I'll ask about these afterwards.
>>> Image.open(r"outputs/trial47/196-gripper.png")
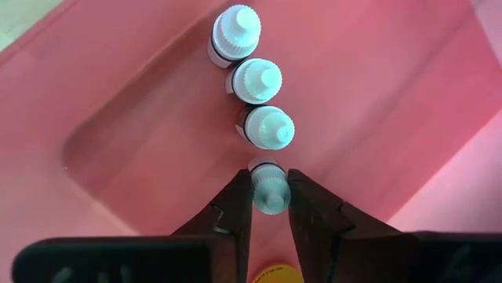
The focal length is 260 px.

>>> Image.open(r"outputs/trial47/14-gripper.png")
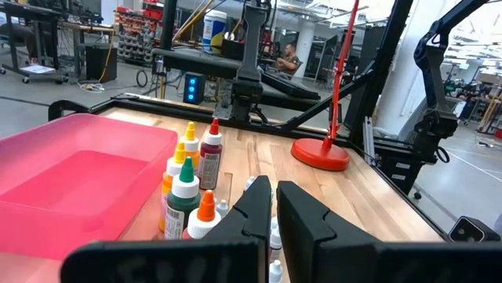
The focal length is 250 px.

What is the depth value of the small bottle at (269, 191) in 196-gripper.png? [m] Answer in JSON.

{"result_m": 0.095}

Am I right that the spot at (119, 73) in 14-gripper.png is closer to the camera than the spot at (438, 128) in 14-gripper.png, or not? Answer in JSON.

{"result": false}

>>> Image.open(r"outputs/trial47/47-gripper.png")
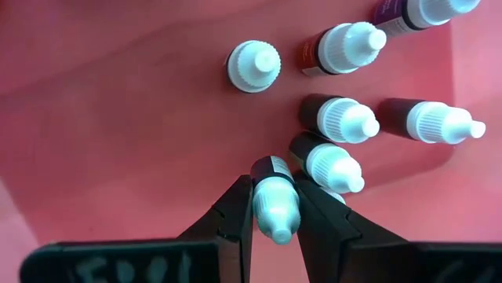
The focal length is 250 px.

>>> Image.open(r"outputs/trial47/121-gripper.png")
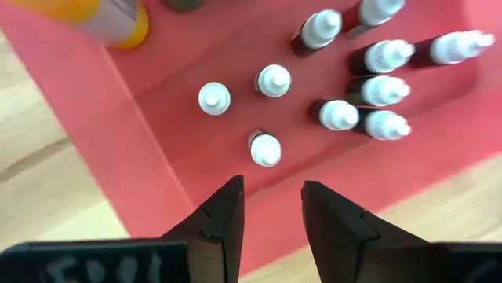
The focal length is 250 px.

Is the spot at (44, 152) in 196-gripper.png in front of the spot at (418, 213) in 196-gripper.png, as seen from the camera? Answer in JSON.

{"result": true}

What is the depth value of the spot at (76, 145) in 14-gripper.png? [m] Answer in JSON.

{"result_m": 0.469}

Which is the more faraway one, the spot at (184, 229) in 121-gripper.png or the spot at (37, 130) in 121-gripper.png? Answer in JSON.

{"result": "spot at (37, 130) in 121-gripper.png"}

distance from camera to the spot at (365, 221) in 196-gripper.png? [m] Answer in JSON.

{"result_m": 0.065}

